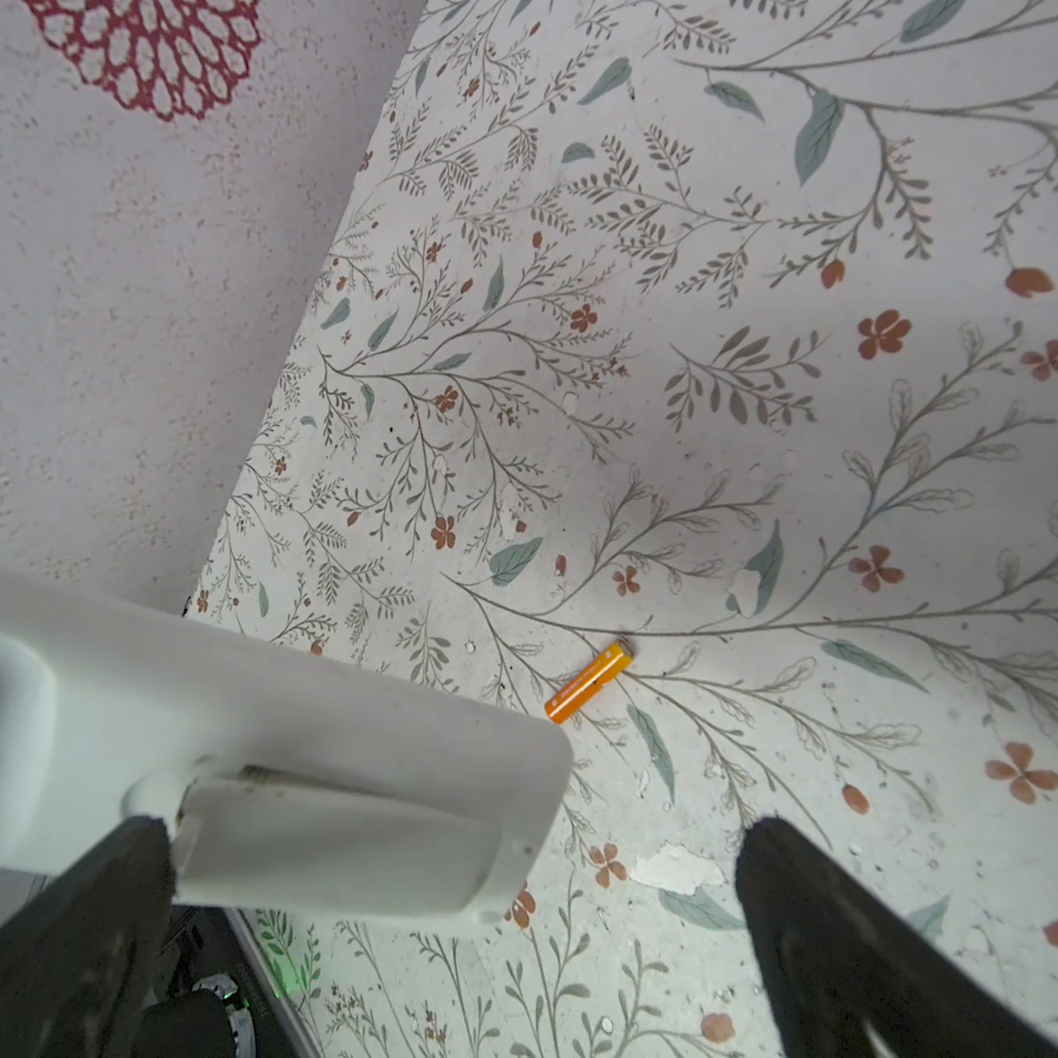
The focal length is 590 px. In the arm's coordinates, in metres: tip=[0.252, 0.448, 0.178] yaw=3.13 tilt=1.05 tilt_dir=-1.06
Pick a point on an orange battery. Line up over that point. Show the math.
Orange battery: pixel (616, 655)
Spot straight below the gripper: (559, 833)
Offset right in the picture ≈ -0.039 m (measured parallel to the ground, though from here the point appears right of the landing spot)
Offset up in the picture ≈ 0.050 m
Picture right, in the arm's axes = (cos(yaw), sin(yaw)) = (cos(3.13), sin(3.13)) = (-1.000, 0.012)
Picture up, in the arm's axes = (-sin(yaw), cos(yaw)) = (-0.012, -1.000)
Move = offset right × picture right + offset up × picture up = -0.039 × (-1.000, 0.012) + 0.050 × (-0.012, -1.000) = (0.038, -0.050) m
New position = tip + move = (0.252, 0.448) + (0.038, -0.050) = (0.290, 0.398) m
Distance to move = √(0.038² + (-0.050)²) = 0.063 m
Lined up before the move (within 0.02 m)? 0.063 ≥ 0.02, so no
